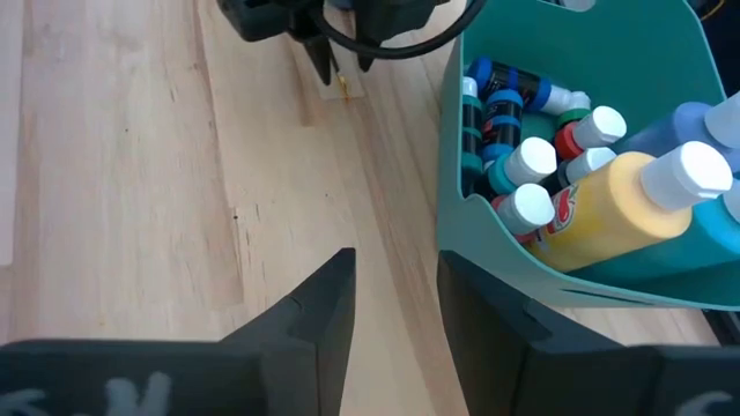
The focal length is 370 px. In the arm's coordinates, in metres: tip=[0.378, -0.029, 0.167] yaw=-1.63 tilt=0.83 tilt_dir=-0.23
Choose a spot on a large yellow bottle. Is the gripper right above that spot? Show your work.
Large yellow bottle: pixel (601, 225)
Going straight down, the gripper lands at: (336, 344)
Error right in the image ≈ 0.128 m
Error up in the image ≈ 0.050 m
Image right, in the arm's axes = (cos(yaw), sin(yaw)) = (cos(-1.63), sin(-1.63)) = (-0.059, -0.998)
Image up, in the arm's axes = (-sin(yaw), cos(yaw)) = (0.998, -0.059)
Move = error right · image right + error up · image up = 0.128 · (-0.059, -0.998) + 0.050 · (0.998, -0.059) = (0.042, -0.131) m
New position = tip + move = (0.378, -0.029) + (0.042, -0.131) = (0.420, -0.160) m
Distance to move = √(0.042² + (-0.131)²) = 0.138 m
Lined up (within 0.02 m)? 0.138 ≥ 0.02, so no
